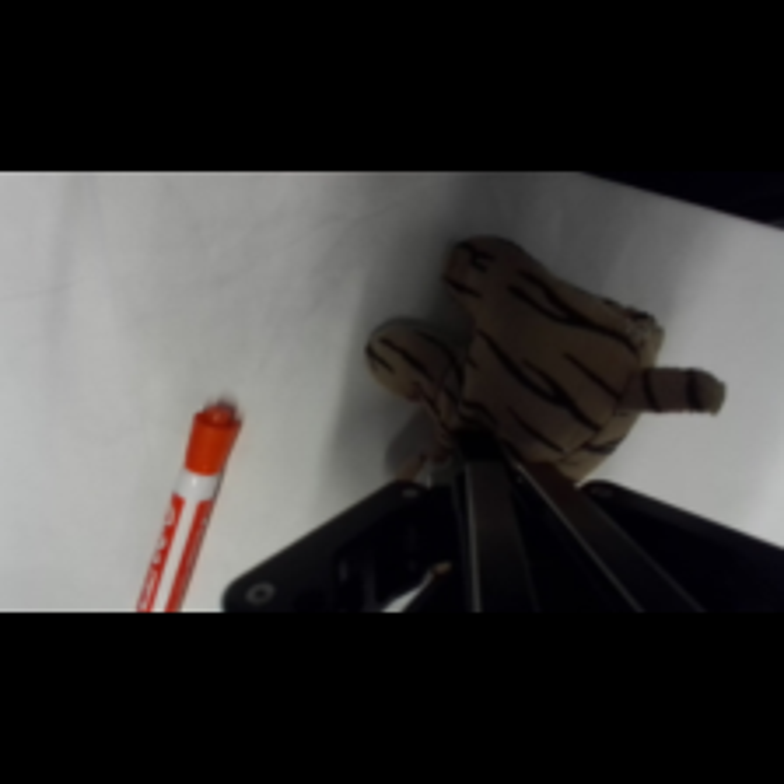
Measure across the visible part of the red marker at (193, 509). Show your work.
Real size ~ 1.8 cm
Opposite edges: (170, 502), (210, 515)
Apparent size = sqrt((210 - 170)**2 + (515 - 502)**2) = 42 px
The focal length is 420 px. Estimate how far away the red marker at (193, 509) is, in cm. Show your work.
Depth = focal length * real size / apparent size = 420 * 1.8 / 42 = 18.0 cm
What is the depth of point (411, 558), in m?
0.110
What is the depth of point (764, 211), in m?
0.175
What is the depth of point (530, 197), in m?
0.173
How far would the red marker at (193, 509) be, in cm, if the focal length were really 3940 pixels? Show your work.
Depth = focal length * real size / apparent size = 3940 * 1.8 / 42 = 168.9 cm
